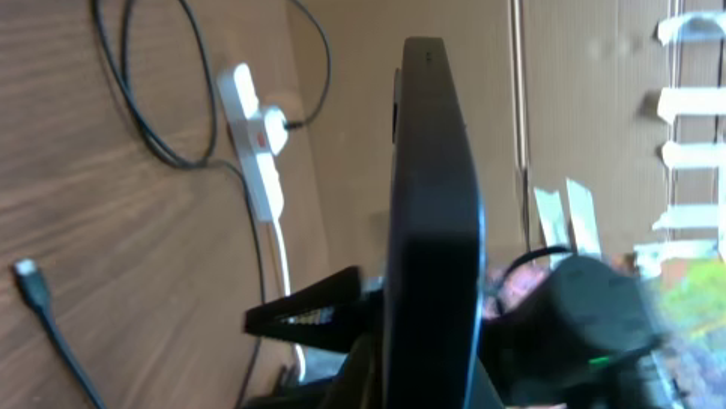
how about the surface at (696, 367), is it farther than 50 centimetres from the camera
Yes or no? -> yes
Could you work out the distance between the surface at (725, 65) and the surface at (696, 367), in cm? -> ~71.4 centimetres
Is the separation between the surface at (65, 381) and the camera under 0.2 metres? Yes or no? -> no
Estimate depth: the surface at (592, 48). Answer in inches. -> The depth is 36.1 inches.
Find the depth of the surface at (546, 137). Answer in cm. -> 98.4 centimetres or so.
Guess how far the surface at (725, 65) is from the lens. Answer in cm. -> The camera is 90.4 centimetres from the surface at (725, 65).
